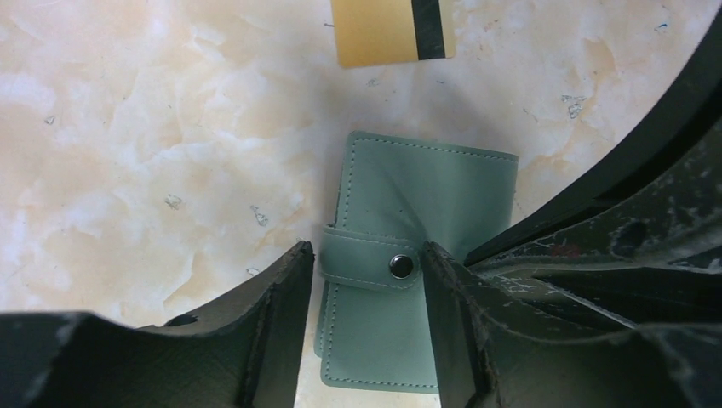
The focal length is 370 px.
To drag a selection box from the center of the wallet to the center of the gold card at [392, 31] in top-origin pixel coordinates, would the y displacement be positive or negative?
negative
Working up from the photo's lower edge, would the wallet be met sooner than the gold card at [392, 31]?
yes
